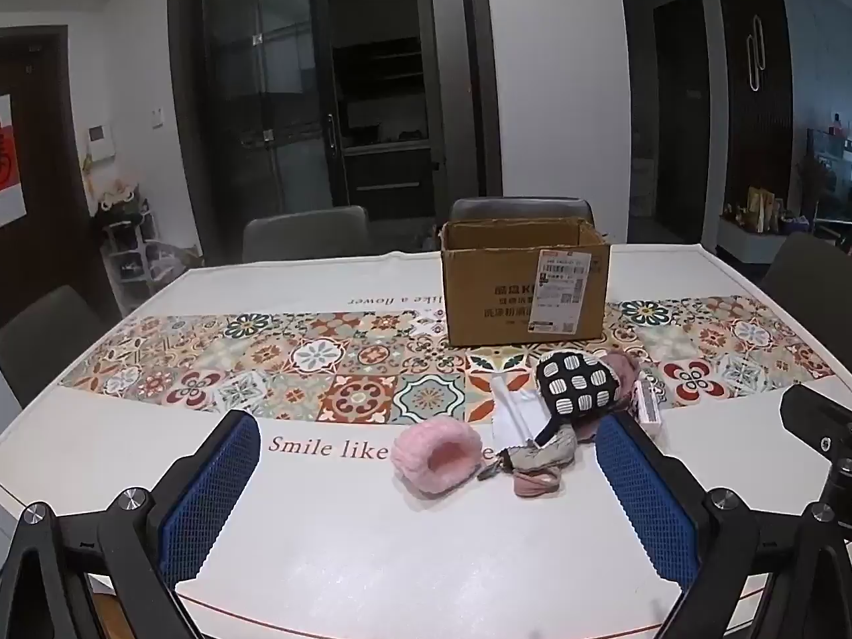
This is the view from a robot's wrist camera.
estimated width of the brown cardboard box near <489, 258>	23.2 cm
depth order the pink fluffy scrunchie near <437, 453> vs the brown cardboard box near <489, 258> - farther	the brown cardboard box
